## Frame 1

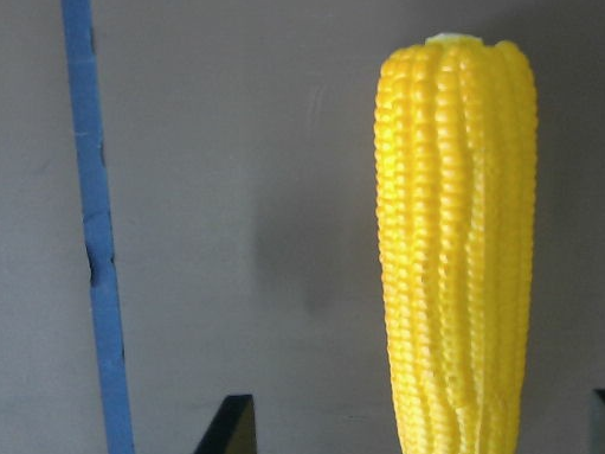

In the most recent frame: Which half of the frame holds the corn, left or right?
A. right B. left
A.
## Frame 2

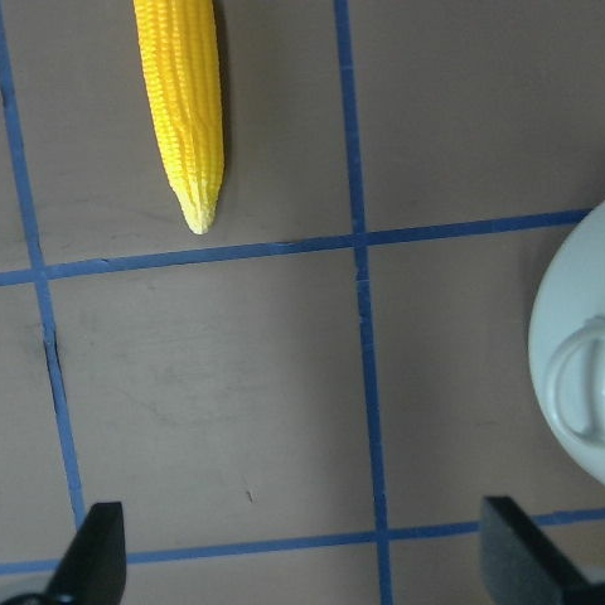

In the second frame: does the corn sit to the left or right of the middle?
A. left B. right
A.
